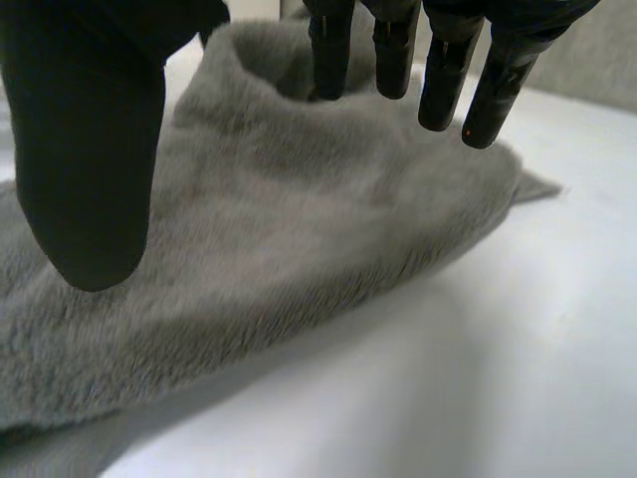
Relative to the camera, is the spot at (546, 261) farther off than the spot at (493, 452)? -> yes
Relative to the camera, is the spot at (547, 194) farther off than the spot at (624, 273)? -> yes
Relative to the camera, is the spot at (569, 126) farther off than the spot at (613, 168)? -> yes
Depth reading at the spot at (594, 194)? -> about 37.0 cm
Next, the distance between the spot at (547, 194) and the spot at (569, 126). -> about 21.0 cm
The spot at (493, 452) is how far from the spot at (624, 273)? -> about 18.7 cm
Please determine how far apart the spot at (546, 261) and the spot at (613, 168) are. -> about 21.6 cm
